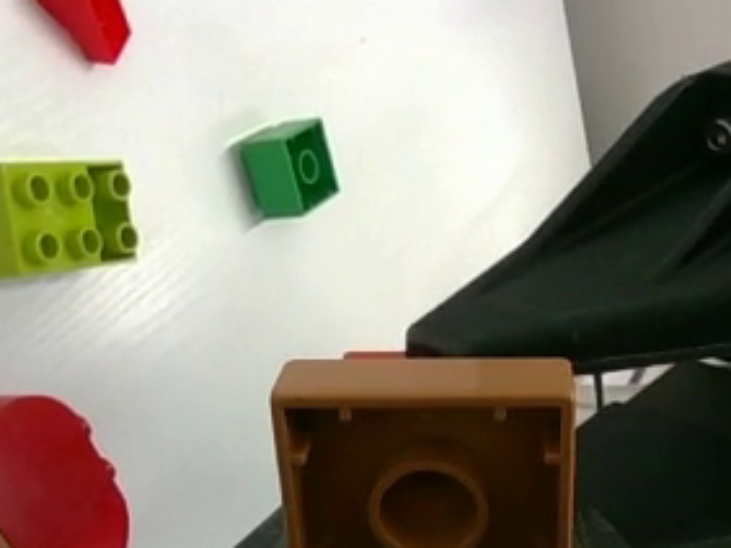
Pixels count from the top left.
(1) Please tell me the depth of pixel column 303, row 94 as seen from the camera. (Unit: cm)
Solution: 45.9
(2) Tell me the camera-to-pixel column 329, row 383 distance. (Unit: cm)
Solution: 11.0
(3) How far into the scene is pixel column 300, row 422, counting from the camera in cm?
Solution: 11.3
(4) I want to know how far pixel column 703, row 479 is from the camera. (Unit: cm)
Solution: 16.5
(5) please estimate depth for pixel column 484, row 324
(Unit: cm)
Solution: 14.6
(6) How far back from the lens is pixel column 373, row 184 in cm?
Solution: 50.9
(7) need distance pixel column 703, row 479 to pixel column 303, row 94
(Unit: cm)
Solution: 32.5
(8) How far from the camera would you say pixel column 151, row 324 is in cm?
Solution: 36.6
